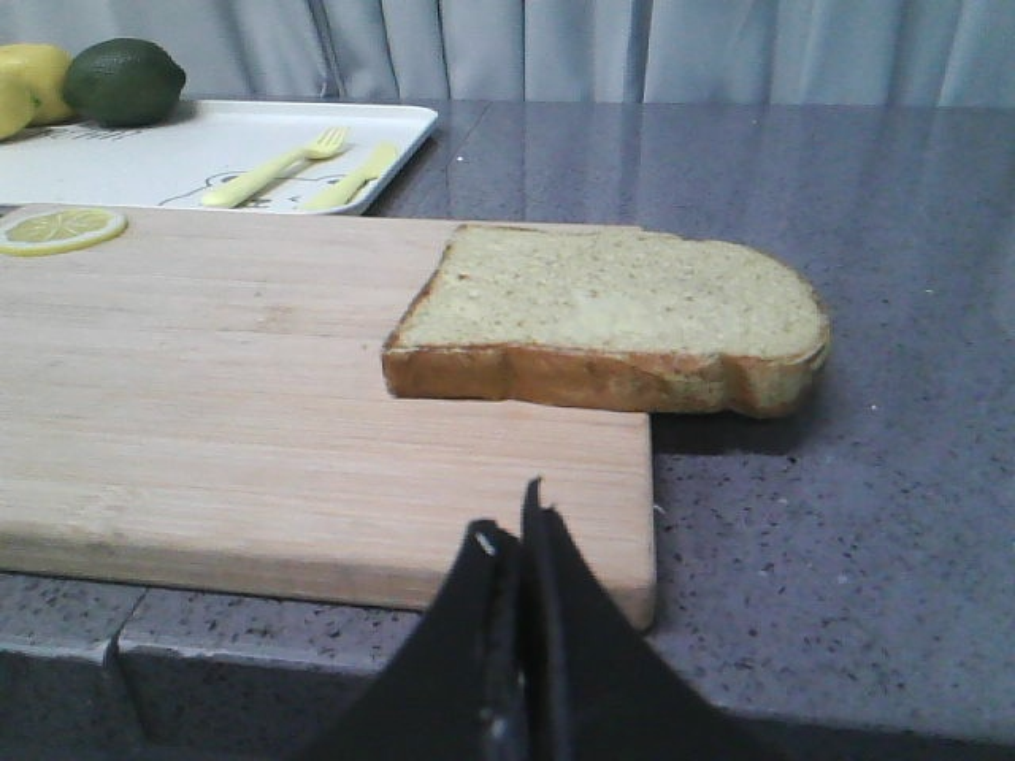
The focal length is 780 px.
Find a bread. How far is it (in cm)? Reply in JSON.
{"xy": [609, 316], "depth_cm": 26.5}
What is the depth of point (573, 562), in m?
0.10
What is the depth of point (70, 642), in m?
0.19
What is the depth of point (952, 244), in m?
0.41
